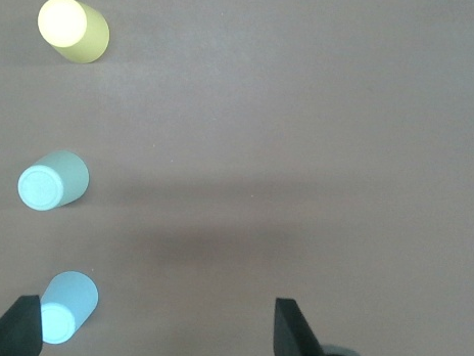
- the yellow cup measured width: 9.7 cm
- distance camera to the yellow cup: 44.7 cm
